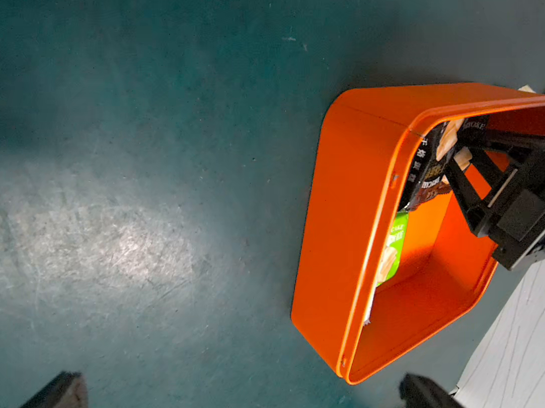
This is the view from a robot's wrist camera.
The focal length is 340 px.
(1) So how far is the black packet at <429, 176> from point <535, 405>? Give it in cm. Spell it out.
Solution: sixty-three centimetres
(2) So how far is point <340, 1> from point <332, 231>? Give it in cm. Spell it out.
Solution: twelve centimetres
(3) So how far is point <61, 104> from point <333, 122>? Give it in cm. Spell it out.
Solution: thirteen centimetres
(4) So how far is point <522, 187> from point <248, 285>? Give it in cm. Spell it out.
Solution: eighteen centimetres
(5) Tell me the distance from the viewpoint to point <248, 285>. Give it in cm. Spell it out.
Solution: twenty-two centimetres
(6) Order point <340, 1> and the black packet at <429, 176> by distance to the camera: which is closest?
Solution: point <340, 1>
